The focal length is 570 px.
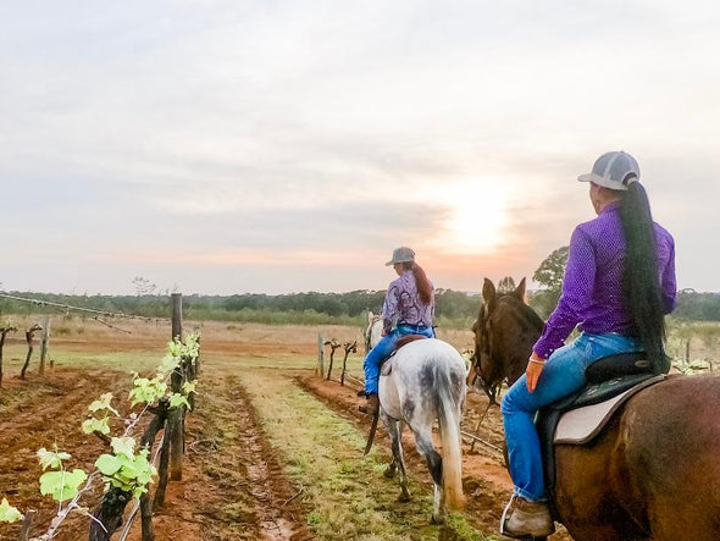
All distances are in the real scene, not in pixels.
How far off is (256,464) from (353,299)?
58863 mm

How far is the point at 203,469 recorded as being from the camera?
9.00m

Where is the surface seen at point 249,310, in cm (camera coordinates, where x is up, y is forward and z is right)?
(-494, 6771, -1287)

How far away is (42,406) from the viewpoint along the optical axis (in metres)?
15.0

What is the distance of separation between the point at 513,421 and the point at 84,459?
867cm

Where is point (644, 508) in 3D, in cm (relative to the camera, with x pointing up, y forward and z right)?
(-109, 249, 130)

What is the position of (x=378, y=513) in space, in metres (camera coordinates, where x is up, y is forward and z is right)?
(-3.00, 6.88, 0.24)

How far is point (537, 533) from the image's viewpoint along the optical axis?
11.1ft

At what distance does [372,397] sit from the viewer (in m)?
8.01

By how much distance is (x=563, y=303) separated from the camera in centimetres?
325

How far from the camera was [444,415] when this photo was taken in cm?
632

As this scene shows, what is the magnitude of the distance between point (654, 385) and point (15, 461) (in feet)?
33.3

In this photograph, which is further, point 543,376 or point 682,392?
point 543,376

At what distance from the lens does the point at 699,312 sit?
61246 mm

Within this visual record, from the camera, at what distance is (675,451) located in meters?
2.26

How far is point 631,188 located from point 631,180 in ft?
0.20

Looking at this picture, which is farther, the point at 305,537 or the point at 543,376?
the point at 305,537

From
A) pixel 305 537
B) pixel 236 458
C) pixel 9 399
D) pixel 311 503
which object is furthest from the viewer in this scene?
pixel 9 399

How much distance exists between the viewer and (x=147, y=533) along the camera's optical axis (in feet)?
15.6

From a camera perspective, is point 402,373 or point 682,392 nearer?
point 682,392

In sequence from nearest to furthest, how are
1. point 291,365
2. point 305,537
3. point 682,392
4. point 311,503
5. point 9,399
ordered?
1. point 682,392
2. point 305,537
3. point 311,503
4. point 9,399
5. point 291,365

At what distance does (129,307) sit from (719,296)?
72661 mm

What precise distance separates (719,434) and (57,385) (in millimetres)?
20339
